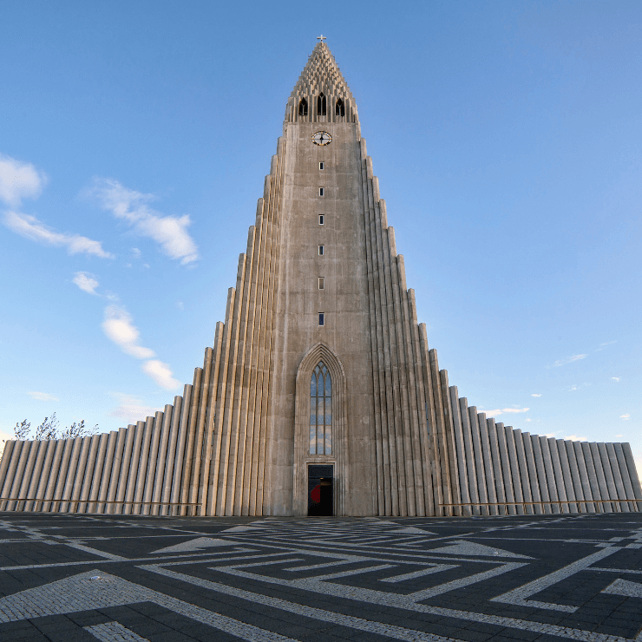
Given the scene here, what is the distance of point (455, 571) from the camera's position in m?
6.62

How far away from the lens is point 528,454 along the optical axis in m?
28.4

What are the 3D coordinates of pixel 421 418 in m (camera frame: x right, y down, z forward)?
(6.65, 6.47, 27.58)

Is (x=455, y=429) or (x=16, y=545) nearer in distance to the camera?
(x=16, y=545)

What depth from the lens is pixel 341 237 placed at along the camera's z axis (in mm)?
34688

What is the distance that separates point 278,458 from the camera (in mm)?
28875

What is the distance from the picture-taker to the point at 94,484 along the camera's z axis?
29375mm

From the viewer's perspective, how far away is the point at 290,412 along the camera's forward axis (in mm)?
30109

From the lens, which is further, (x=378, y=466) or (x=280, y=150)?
(x=280, y=150)

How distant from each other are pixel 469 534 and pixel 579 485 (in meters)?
21.1

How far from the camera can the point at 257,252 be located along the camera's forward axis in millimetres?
32406

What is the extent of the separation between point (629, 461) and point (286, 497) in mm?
24425

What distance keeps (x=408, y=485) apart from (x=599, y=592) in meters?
22.9

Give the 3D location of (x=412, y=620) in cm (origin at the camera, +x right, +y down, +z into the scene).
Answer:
(89, 293, 406)

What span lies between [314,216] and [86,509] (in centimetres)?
2787

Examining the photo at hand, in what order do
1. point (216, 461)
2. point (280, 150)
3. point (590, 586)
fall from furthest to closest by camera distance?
point (280, 150) > point (216, 461) > point (590, 586)

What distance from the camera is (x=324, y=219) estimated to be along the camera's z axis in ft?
116

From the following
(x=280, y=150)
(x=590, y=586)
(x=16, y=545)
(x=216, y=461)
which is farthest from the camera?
(x=280, y=150)

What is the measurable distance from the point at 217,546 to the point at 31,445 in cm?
2990

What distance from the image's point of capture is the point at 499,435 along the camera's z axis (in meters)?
28.5

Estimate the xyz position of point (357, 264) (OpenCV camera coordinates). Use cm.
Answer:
(292, -460, 3369)

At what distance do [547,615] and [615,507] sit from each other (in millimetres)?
31657

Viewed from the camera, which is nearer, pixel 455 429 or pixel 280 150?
pixel 455 429
